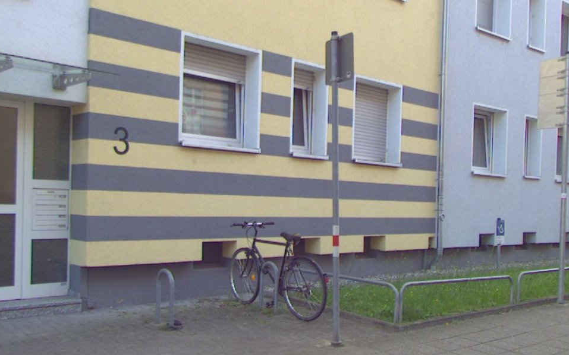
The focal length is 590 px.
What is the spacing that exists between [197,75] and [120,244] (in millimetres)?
2557

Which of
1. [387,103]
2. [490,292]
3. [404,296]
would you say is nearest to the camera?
[404,296]

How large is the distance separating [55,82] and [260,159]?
2910 mm

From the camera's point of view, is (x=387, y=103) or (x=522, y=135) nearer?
(x=387, y=103)

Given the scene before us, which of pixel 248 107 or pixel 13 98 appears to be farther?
pixel 248 107

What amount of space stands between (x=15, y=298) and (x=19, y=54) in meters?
2.50

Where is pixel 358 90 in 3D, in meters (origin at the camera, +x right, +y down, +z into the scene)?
(1.23, -1.39, 9.96)

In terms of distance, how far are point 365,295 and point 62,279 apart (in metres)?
3.71

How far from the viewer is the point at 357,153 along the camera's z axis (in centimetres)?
995

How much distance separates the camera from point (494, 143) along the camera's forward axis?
12.8m

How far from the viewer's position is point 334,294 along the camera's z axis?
7564 millimetres

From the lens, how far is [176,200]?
7.27m

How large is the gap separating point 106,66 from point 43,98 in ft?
2.50

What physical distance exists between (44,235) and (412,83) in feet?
22.1

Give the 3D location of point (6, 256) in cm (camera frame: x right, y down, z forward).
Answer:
(-301, 83, 631)

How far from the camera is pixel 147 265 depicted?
7129mm

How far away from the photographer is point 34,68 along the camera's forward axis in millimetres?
6188

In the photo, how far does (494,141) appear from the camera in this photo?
41.9 ft

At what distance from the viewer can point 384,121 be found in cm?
1040

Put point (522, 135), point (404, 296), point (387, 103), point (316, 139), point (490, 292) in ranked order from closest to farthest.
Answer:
point (404, 296)
point (490, 292)
point (316, 139)
point (387, 103)
point (522, 135)

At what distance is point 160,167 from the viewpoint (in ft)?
23.2

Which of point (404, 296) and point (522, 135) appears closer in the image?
point (404, 296)

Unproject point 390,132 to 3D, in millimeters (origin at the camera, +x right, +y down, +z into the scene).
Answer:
(1868, -757, 10466)
